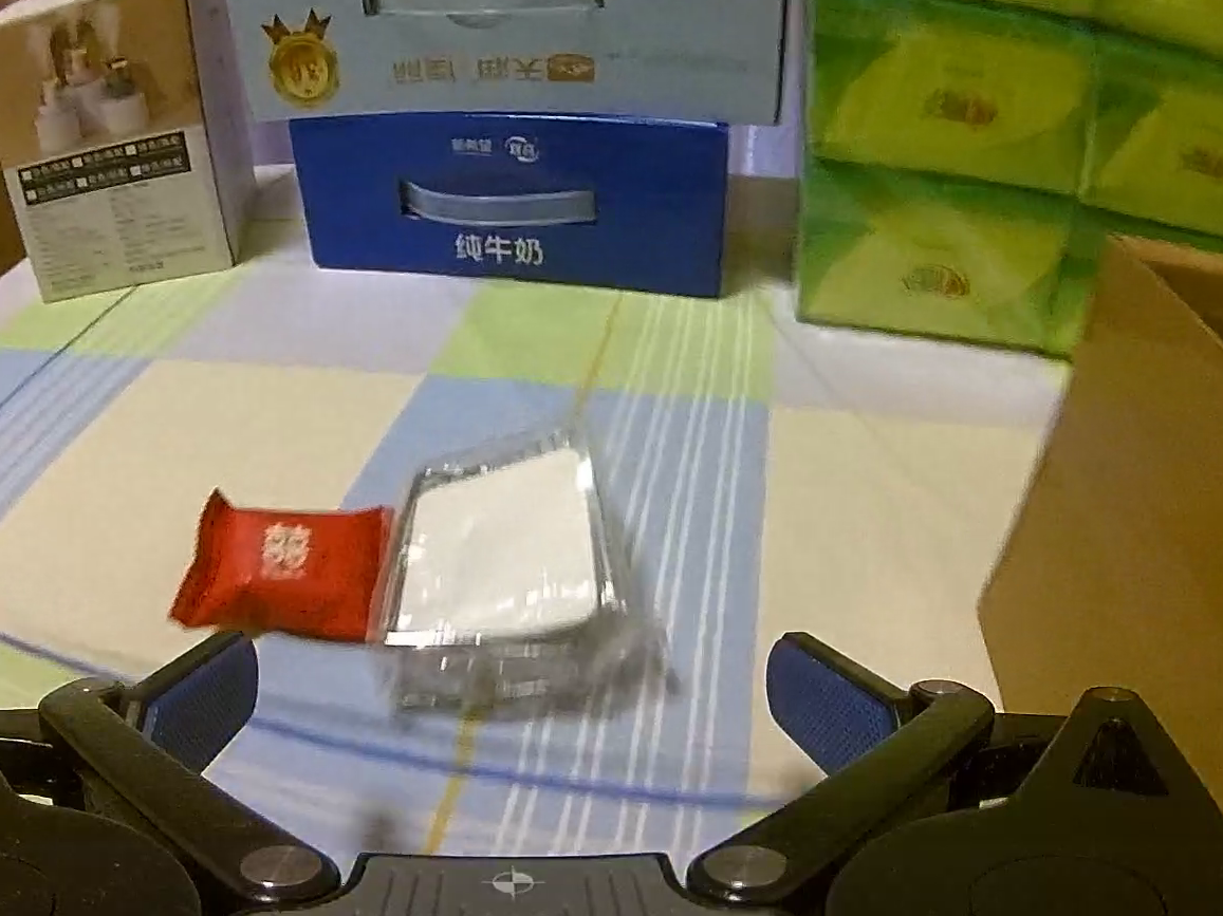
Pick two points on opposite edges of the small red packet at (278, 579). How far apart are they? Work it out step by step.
True size ≈ 3.8 cm
Edge pixels: (273, 632), (286, 509)
Apparent size = √((286 − 273)² + (632 − 509)²) = 124 px
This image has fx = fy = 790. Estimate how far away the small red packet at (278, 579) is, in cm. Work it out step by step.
Distance = focal length × true size / apparent size = 790 × 3.8 / 124 = 24.2 cm
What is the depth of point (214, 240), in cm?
42.7
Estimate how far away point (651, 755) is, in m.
0.193
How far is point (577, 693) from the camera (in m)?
0.211
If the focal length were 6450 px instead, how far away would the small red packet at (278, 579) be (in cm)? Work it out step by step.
Distance = focal length × true size / apparent size = 6450 × 3.8 / 124 = 197.7 cm
